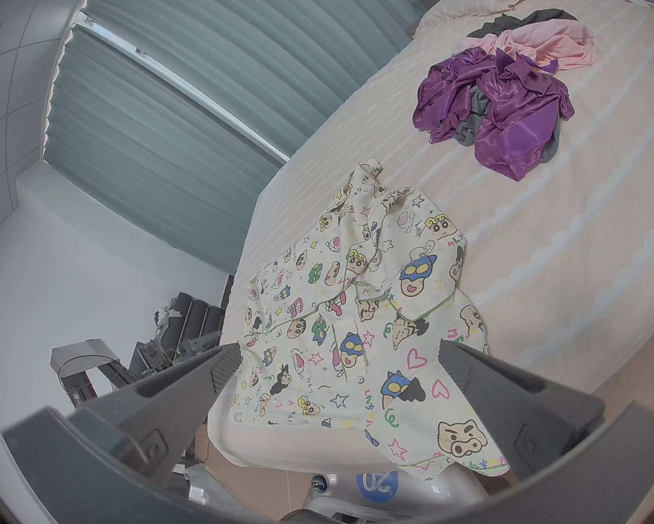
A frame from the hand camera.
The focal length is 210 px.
Relative to the camera, the surface at [295, 359] sits at a depth of 36.7 centimeters.
The surface at [320, 249] is at a depth of 48.1 centimeters.
The surface at [427, 206] is at a depth of 29.7 centimeters.
The Euclidean distance from the surface at [295, 359] to the surface at [318, 277] measures 16.5 centimeters.
Along the camera's viewing axis, the surface at [417, 65] is 57.4 centimeters out.
Given the surface at [318, 277] and the surface at [375, 53], the farther one from the lens is the surface at [375, 53].
